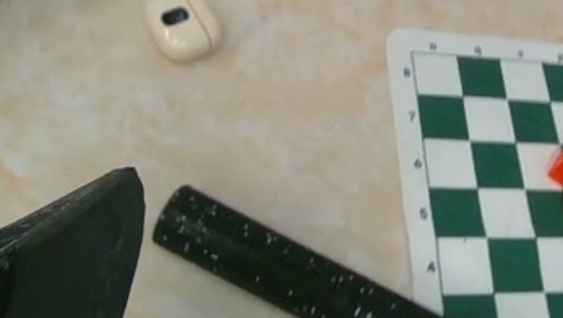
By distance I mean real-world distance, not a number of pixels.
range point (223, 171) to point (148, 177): 46 millimetres
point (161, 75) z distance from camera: 489 millimetres
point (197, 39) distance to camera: 480 millimetres
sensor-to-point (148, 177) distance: 457 millimetres
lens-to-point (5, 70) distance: 473 millimetres
